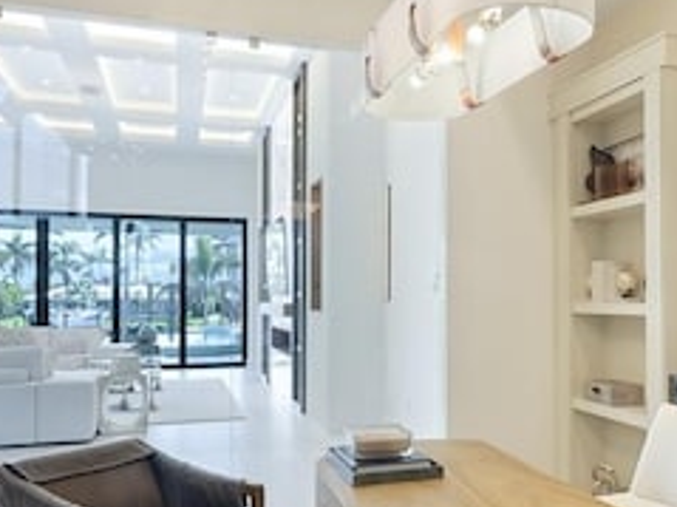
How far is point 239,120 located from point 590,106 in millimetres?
2092

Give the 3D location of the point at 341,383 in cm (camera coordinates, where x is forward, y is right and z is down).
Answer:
(448, 5, 77)

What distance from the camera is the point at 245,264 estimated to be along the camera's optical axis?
15.4 feet

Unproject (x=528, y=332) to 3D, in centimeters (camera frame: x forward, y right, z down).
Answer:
(414, 109, 45)

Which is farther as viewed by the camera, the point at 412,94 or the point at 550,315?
the point at 550,315

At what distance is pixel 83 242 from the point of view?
4272mm

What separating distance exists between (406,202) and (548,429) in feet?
5.11

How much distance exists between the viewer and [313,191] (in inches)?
183

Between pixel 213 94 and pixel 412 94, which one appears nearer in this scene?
pixel 412 94

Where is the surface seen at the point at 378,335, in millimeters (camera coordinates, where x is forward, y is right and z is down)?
(4546, 272, 499)

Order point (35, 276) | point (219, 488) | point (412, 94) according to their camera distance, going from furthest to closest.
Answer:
point (35, 276)
point (219, 488)
point (412, 94)

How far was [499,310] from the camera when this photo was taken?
412cm

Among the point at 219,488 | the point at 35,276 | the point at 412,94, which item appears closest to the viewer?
the point at 412,94

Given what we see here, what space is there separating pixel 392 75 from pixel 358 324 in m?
2.42

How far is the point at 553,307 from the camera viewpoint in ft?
13.8

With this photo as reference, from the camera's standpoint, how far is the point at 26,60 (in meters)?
4.21

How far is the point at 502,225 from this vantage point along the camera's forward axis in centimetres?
417

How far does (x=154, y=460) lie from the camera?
365 centimetres

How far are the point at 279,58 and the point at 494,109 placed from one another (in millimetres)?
1238

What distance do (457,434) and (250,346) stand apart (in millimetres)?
1376

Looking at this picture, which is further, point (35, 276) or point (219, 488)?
point (35, 276)

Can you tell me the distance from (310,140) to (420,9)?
2.64 metres

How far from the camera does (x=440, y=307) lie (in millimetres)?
4121
